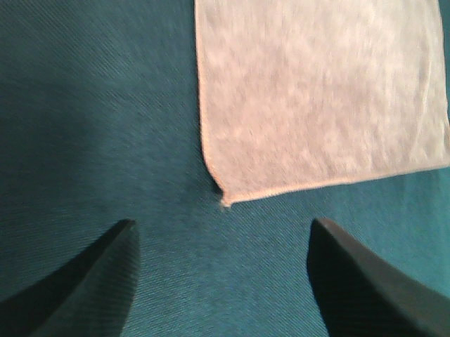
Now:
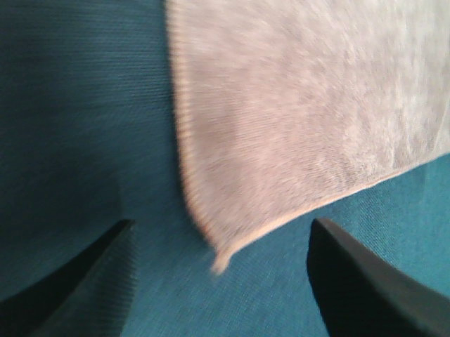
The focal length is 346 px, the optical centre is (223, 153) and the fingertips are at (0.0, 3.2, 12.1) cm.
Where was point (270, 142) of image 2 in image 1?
[264, 132]
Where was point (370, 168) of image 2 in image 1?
[349, 166]
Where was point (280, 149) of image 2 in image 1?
[272, 138]
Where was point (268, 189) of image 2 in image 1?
[264, 166]
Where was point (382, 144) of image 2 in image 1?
[359, 149]
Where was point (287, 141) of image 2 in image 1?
[278, 133]
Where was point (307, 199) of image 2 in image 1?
[295, 179]
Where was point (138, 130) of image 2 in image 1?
[169, 109]
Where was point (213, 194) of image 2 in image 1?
[222, 159]
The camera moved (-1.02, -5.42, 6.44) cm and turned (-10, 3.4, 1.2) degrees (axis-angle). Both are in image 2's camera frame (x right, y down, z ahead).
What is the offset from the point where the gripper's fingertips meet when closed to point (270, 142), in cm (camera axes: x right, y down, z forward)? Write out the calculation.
In image 1: (264, 132)
Lens distortion: small
Without the rotation = (264, 132) rotated by (10, -3.4, -1.2) degrees = (243, 70)
Shift in y = 70 - 142 = -72 px
Pixels from centre = 70 - 153 = -83 px
Depth = (focal length × move down - pixels from centre × move ahead) / shift = (346 × (-5.42) - (-83) × 6.44) / (-72) = (-1875.32 - (-534.52)) / (-72) = -1340.8 / (-72) = 18.6 cm
Right of the camera = (x - centre x) × depth / focal length = (270 - 223) × 18.6 / 346 = 2.5 cm
Down from the camera = (y - centre y) × depth / focal length = (142 - 153) × 18.6 / 346 = -0.6 cm
Offset = (right, down, depth) - fingertips = (2.5, -0.6, 18.6) - (0.0, 3.2, 12.1) = (2.5, -3.8, 6.5) cm
Between the fingers? no
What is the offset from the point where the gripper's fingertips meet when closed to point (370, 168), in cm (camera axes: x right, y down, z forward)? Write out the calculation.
In image 1: (349, 166)
Lens distortion: small
Without the rotation = (349, 166) rotated by (10, -3.4, -1.2) degrees = (327, 103)
Shift in y = 103 - 168 = -65 px
Pixels from centre = 103 - 153 = -50 px
Depth = (focal length × move down - pixels from centre × move ahead) / shift = (346 × (-5.42) - (-50) × 6.44) / (-65) = (-1875.32 - (-322)) / (-65) = -1553.32 / (-65) = 23.9 cm
Right of the camera = (x - centre x) × depth / focal length = (370 - 223) × 23.9 / 346 = 10.2 cm
Down from the camera = (y - centre y) × depth / focal length = (168 - 153) × 23.9 / 346 = 1.0 cm
Offset = (right, down, depth) - fingertips = (10.2, 1.0, 23.9) - (0.0, 3.2, 12.1) = (10.2, -2.2, 11.8) cm
Between the fingers? no
